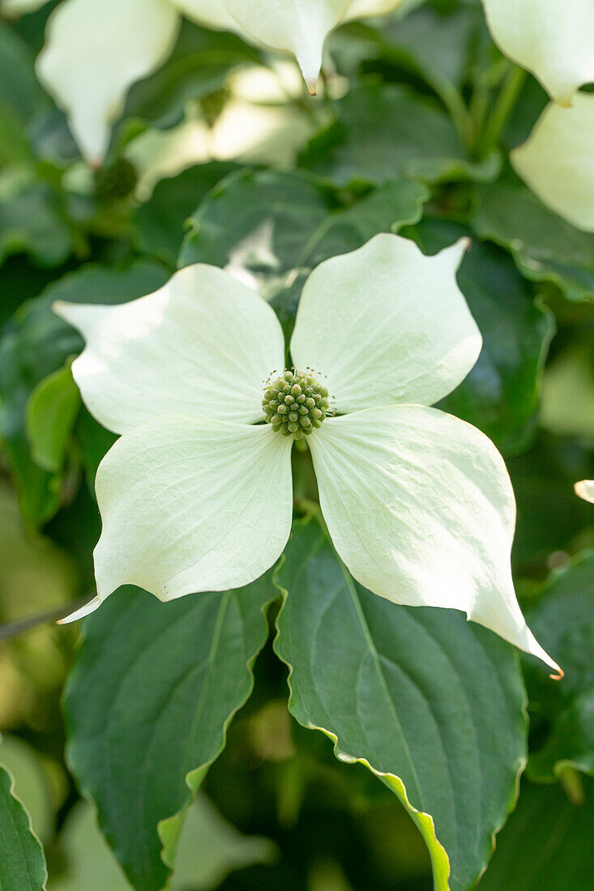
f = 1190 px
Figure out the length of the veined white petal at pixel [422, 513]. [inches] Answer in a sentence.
I'd guess 1.8 inches.
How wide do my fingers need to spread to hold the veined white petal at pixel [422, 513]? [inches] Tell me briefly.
roughly 1.0 inches
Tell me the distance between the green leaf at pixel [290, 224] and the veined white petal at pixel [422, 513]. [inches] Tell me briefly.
Just about 2.6 inches.
